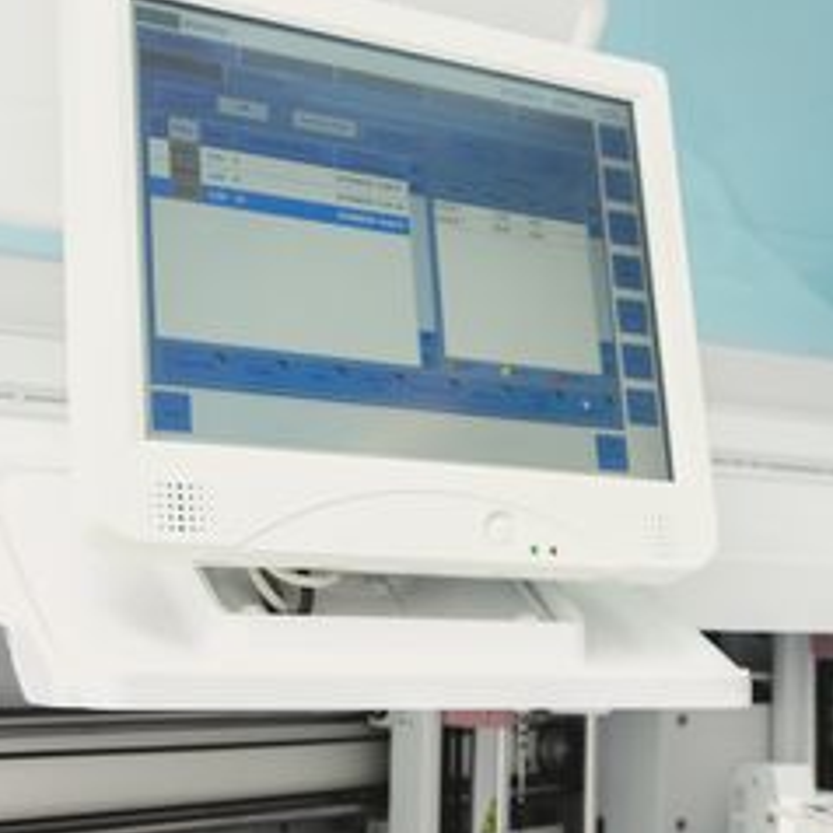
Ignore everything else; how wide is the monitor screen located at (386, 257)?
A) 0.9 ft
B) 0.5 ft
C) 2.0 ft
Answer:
A
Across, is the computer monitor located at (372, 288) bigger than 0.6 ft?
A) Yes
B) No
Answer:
A
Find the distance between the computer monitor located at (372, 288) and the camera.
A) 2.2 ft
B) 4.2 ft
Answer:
B
